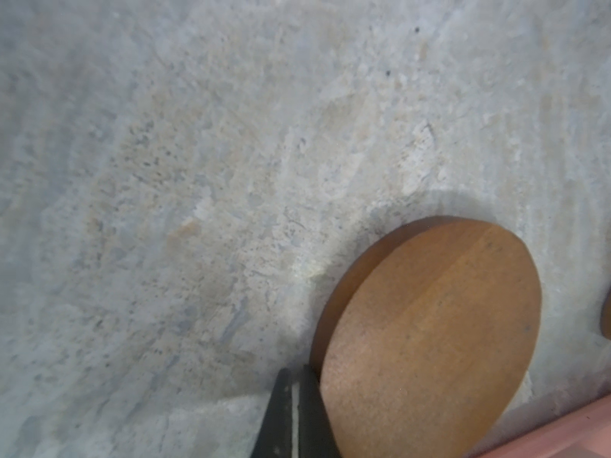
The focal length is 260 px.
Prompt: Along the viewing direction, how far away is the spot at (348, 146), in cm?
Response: It's 8.9 cm away.

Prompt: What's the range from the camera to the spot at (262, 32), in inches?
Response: Somewhere near 2.9 in.

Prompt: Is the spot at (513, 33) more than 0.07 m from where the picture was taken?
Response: yes

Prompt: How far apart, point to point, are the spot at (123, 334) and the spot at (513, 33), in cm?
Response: Around 16.8 cm, point to point.

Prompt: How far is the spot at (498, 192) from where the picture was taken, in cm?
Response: That's 11.6 cm.

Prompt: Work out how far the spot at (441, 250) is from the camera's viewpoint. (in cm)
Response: Roughly 9.6 cm.

